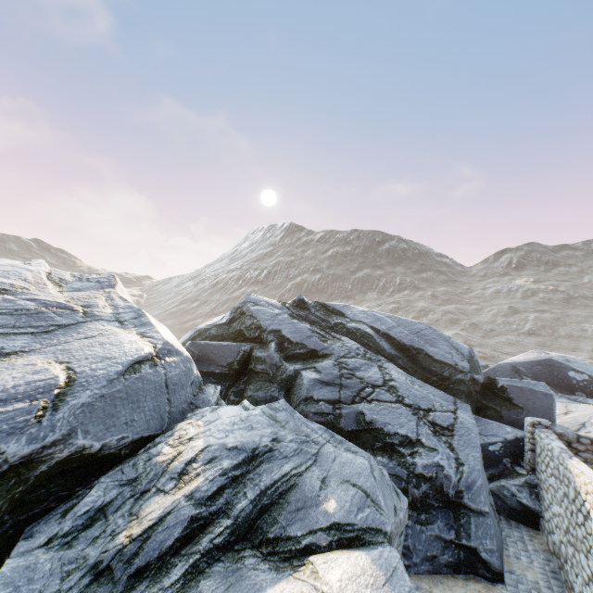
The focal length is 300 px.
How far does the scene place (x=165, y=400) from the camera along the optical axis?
24.3 ft

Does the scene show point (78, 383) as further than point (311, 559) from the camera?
Yes

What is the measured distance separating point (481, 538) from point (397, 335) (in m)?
8.12

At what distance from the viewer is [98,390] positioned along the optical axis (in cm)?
593

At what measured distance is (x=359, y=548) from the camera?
4633 mm

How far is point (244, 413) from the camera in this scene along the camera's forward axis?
7.66m

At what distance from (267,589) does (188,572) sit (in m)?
1.14

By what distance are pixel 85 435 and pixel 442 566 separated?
8702mm

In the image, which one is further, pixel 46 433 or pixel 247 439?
pixel 247 439

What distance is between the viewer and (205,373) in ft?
41.4

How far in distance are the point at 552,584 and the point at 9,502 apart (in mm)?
11757

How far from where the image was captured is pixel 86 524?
16.0 ft

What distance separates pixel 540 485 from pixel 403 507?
21.1 ft

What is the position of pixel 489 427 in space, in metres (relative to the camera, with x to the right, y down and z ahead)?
(7.65, 5.19, 11.73)

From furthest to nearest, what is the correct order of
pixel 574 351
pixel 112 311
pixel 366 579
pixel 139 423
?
pixel 574 351 > pixel 112 311 > pixel 139 423 > pixel 366 579

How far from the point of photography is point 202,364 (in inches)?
496

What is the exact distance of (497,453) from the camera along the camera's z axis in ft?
36.1

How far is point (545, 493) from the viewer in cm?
899

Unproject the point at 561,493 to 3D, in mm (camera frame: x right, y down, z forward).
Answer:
(6904, 5121, 7711)

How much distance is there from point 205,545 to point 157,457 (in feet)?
7.18

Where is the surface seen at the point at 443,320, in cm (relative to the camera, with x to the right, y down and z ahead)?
(2811, 452, 5675)

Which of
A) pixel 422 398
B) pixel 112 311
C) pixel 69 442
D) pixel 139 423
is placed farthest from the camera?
pixel 422 398

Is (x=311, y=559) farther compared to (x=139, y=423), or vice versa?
(x=139, y=423)
